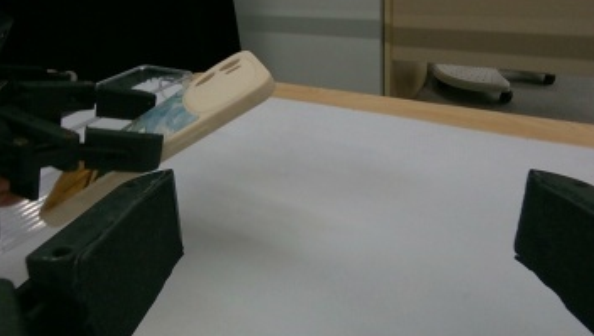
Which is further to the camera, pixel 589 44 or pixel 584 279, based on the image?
pixel 589 44

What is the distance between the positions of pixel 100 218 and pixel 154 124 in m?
0.194

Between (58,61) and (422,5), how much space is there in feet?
3.985

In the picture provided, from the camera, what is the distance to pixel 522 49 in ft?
4.050

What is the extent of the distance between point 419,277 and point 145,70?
0.415 meters

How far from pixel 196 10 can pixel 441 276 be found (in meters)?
1.408

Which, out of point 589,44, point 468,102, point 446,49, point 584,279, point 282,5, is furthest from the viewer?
point 468,102

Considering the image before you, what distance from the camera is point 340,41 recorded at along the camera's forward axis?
5.080 feet

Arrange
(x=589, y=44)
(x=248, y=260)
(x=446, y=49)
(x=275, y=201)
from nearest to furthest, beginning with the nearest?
(x=248, y=260) → (x=275, y=201) → (x=589, y=44) → (x=446, y=49)

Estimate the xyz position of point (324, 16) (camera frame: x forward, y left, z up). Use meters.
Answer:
(1.529, -0.119, 0.642)

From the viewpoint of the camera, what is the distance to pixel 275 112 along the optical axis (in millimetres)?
499

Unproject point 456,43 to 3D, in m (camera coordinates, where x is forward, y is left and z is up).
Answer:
(1.343, -0.603, 0.472)

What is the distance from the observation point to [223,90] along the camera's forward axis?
9.72 inches

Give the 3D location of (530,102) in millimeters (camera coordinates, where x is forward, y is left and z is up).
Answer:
(1713, -1136, 320)

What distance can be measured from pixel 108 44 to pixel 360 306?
121.3cm

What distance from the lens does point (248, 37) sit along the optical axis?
1796 millimetres

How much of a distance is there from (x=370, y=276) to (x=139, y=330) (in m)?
0.158

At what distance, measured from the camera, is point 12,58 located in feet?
3.186

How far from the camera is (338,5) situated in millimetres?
1474

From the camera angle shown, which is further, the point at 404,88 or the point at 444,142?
the point at 404,88

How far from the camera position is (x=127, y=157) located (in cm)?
21.2

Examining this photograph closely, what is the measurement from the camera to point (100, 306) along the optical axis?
6.4 cm

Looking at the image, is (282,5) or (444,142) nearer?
(444,142)
